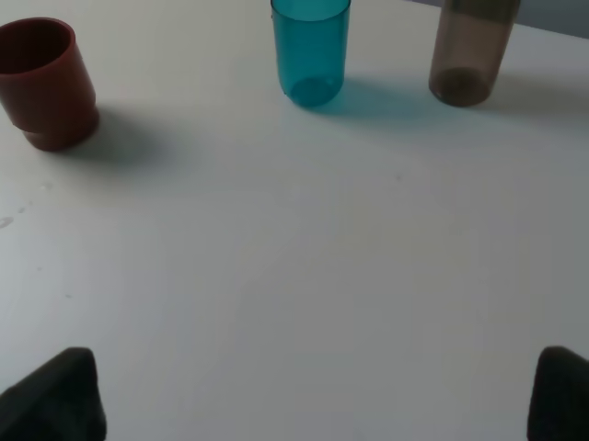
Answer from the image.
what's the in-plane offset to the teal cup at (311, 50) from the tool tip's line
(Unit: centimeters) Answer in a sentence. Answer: 1.8 cm to the right and 3.2 cm up should do it.
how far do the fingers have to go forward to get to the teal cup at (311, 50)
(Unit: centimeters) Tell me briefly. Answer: Around 31.6 cm to go.
